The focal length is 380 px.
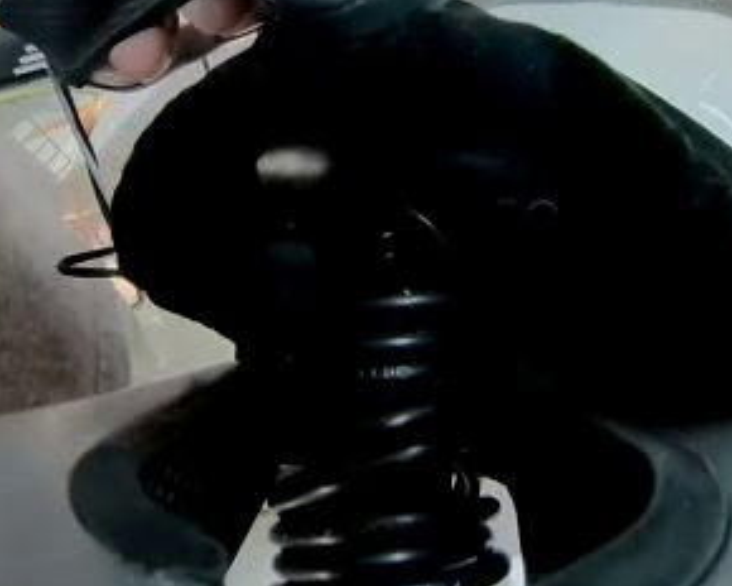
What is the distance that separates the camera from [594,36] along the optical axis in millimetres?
301

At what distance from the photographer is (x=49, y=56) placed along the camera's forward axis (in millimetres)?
73

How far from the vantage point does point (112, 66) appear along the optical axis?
0.241 ft

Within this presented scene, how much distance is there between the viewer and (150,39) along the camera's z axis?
65 mm

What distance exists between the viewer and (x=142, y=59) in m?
0.069

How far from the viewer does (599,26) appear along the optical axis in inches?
11.80

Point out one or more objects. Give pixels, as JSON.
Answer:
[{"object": "cloth bag", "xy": [599, 223]}]
